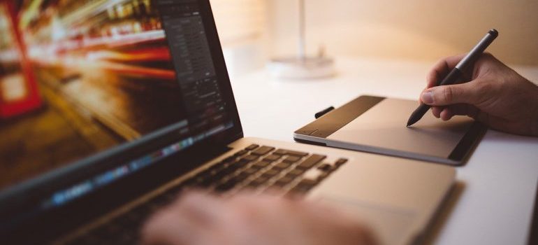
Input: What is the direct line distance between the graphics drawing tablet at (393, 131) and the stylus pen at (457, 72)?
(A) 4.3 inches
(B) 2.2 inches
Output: A
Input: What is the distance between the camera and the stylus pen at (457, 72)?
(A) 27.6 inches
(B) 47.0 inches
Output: A
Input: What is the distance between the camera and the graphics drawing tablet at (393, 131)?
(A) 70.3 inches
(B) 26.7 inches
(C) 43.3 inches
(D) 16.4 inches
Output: B
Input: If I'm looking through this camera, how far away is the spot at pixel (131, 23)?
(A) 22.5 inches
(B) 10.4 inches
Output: A
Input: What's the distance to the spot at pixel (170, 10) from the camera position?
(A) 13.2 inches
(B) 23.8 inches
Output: B
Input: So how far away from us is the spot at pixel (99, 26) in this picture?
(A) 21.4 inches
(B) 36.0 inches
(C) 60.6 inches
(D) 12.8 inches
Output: A
